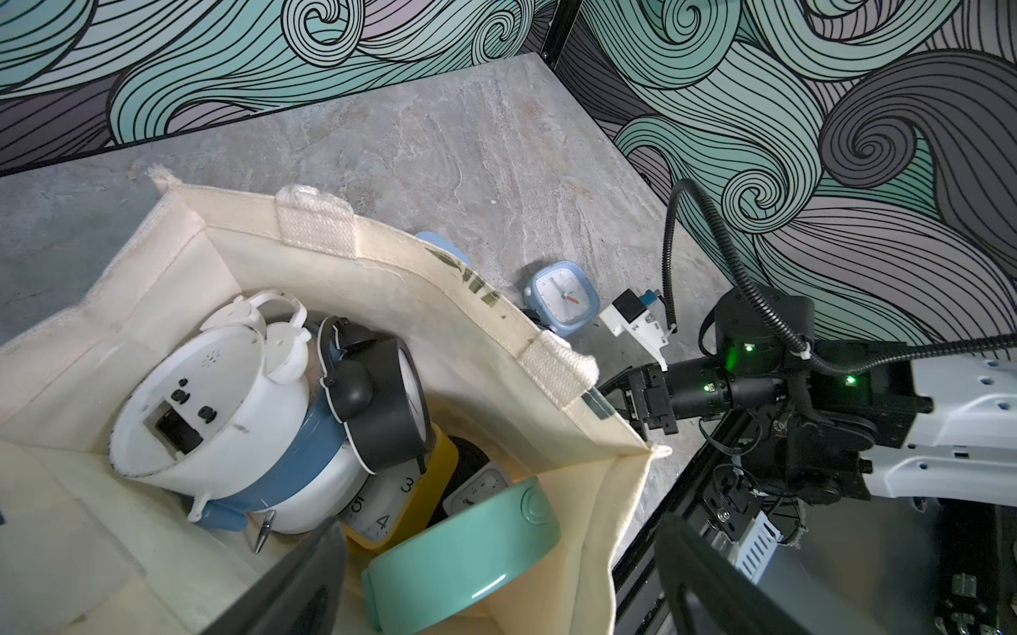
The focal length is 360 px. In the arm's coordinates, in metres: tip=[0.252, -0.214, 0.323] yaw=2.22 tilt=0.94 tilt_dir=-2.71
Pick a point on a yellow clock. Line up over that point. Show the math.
Yellow clock: pixel (386, 514)
Where the gripper would land: (423, 509)
Error right in the picture: about -0.027 m
Error up in the picture: about -0.003 m
Picture right, in the arm's axes = (cos(yaw), sin(yaw)) = (cos(2.22), sin(2.22)) = (-0.605, 0.797)
Picture up, in the arm's axes = (-sin(yaw), cos(yaw)) = (-0.797, -0.605)
Move = error right * picture right + error up * picture up = -0.027 * (-0.605, 0.797) + (-0.003) * (-0.797, -0.605) = (0.019, -0.020) m
Target = tip + move = (0.252, -0.214) + (0.019, -0.020) = (0.271, -0.234) m
Distance to move = sqrt(0.019^2 + (-0.020)^2) = 0.028 m
Lined up before moving (within 0.02 m)? 0.028 >= 0.02, so no
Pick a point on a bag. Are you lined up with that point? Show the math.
Bag: pixel (107, 561)
Where the gripper would land: (423, 509)
Error right in the picture: about -0.130 m
Error up in the picture: about -0.014 m
Picture right, in the arm's axes = (cos(yaw), sin(yaw)) = (cos(2.22), sin(2.22)) = (-0.605, 0.797)
Picture up, in the arm's axes = (-sin(yaw), cos(yaw)) = (-0.797, -0.605)
Move = error right * picture right + error up * picture up = -0.130 * (-0.605, 0.797) + (-0.014) * (-0.797, -0.605) = (0.090, -0.095) m
Target = tip + move = (0.252, -0.214) + (0.090, -0.095) = (0.342, -0.309) m
Distance to move = sqrt(0.090^2 + (-0.095)^2) = 0.131 m
Lined up (within 0.02 m)? 0.131 >= 0.02, so no
